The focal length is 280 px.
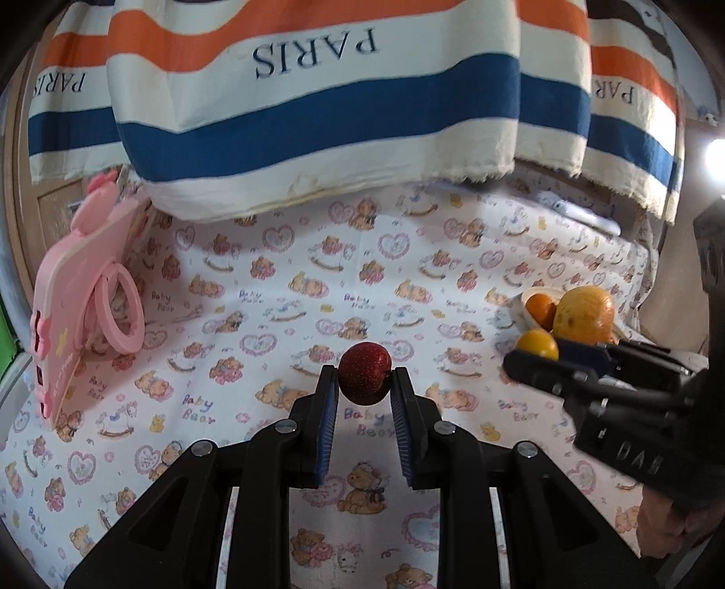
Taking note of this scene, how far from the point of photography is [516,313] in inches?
13.61

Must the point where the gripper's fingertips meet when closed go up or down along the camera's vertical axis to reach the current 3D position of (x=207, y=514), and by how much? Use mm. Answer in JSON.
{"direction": "down", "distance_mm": 18}

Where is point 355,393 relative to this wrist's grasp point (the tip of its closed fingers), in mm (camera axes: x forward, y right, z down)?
(-21, -2, 2)

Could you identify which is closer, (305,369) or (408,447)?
(408,447)

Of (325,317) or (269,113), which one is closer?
(269,113)

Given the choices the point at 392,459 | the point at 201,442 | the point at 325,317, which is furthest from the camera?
the point at 325,317

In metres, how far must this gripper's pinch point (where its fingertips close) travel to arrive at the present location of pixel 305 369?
0.111

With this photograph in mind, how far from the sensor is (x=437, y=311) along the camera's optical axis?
32.9 centimetres

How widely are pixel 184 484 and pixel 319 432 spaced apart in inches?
1.78

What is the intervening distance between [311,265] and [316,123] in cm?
16.4

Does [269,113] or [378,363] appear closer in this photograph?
[378,363]

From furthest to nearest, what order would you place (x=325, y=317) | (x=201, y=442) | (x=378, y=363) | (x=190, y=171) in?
1. (x=325, y=317)
2. (x=190, y=171)
3. (x=378, y=363)
4. (x=201, y=442)

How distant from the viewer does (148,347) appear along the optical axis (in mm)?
231

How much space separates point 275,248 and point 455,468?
286 millimetres

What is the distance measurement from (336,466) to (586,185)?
2.148 feet

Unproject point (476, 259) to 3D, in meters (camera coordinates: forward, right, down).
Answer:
(0.329, 0.145, -0.054)

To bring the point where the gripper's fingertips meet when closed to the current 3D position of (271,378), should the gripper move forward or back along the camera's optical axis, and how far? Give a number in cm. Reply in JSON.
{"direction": "forward", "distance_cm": 8.5}

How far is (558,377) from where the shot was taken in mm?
105

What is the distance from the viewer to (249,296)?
1.039 ft

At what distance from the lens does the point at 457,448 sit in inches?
2.70

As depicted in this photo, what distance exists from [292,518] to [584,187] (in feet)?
2.250

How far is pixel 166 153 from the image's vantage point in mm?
183

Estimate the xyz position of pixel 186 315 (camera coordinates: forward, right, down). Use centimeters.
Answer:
(29.3, -21.5, 1.6)

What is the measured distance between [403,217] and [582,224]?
0.287 m

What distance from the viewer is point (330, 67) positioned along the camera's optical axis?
189 mm

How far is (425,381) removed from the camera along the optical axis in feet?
0.754

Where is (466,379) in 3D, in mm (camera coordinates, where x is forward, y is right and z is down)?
(234, 96, 71)
